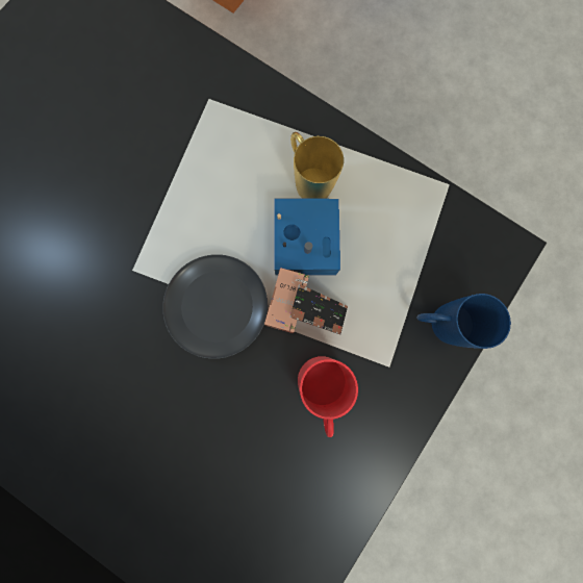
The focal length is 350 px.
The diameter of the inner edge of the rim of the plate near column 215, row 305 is 18.4 cm.
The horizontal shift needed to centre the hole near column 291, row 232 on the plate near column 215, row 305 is 18.4 cm.
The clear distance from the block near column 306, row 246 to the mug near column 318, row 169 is 0.9 cm.
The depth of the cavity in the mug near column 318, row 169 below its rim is 9.6 cm.
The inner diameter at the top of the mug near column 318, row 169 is 8.1 cm.
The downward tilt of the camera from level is 82 degrees.
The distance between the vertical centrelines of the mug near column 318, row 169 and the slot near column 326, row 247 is 13.8 cm.
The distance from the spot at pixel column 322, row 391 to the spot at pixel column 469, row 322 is 29.9 cm.
